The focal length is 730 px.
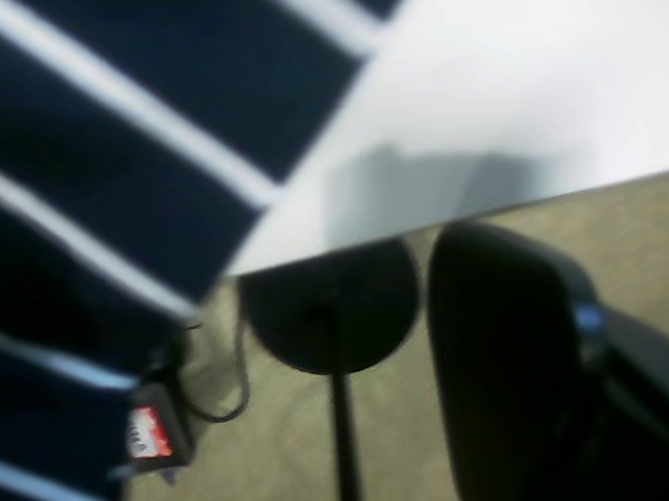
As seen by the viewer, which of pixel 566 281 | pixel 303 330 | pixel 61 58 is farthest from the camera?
pixel 303 330

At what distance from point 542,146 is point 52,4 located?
7.6cm

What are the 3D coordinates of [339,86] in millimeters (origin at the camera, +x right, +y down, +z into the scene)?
(0, -24, 115)

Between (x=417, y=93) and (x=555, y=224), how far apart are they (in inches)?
30.22

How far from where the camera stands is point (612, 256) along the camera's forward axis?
0.867 m

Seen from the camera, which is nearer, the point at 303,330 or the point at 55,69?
the point at 55,69

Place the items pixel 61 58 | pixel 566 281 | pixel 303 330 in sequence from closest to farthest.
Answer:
pixel 566 281, pixel 61 58, pixel 303 330

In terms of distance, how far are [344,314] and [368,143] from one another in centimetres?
73.2

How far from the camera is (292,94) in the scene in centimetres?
11.4

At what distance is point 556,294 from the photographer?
0.257 feet

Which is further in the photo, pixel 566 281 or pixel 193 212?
pixel 193 212

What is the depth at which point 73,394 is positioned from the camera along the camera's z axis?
0.412 ft

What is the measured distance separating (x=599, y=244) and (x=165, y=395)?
50.8cm

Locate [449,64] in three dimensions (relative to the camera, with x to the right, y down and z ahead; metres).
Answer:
(0.016, -0.027, 0.115)

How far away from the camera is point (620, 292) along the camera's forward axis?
0.883 metres

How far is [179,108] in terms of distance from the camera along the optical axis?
11.3 centimetres

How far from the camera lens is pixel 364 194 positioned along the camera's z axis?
0.121m

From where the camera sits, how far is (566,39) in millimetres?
115

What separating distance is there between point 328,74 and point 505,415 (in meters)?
0.057

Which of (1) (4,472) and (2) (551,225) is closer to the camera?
(1) (4,472)

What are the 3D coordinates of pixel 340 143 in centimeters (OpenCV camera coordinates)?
(0.0, -1.6, 11.8)

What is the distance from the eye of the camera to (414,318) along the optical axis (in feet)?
2.803

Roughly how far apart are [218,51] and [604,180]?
62mm
